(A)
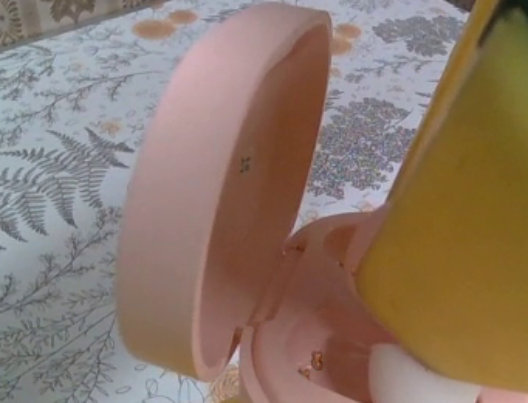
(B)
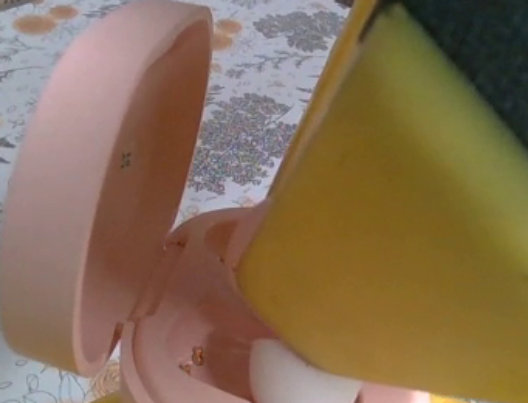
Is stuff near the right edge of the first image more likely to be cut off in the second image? No.
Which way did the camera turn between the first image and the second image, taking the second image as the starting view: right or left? Left.
